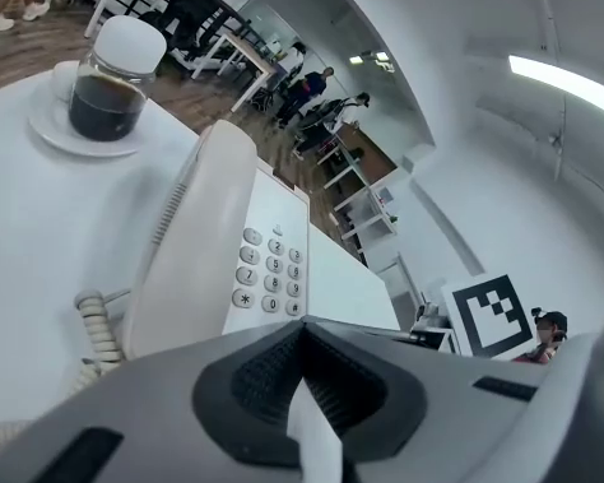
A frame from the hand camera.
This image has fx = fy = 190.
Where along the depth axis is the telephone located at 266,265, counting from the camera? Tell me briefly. It's about 18 centimeters away.
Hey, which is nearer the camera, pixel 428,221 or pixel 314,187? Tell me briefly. Closer: pixel 428,221
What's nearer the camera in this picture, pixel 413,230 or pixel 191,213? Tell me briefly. Pixel 191,213 is closer.
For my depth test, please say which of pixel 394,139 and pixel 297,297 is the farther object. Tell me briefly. Farther: pixel 394,139
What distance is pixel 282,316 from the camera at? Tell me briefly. Approximately 17 centimeters.
